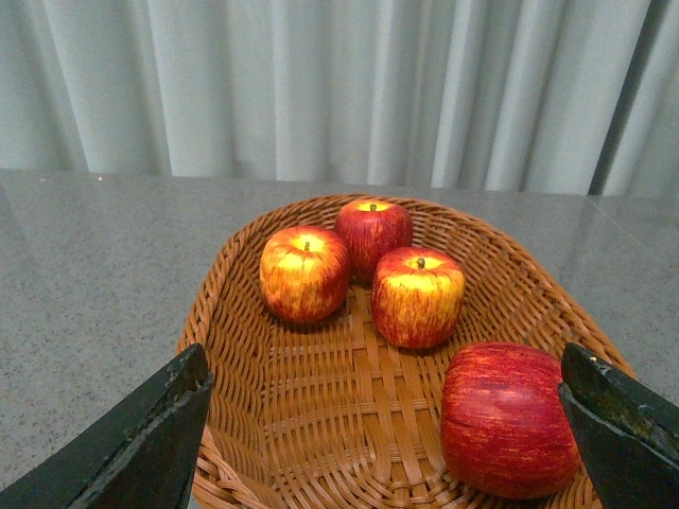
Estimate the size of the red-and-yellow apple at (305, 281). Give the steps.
True span ≈ 7.3 cm
Opposite edges: (305, 226), (305, 322)
Span in the image = 322 - 226 = 96 px
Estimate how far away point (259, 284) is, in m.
0.33
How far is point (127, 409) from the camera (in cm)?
7.3
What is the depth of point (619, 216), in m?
0.57
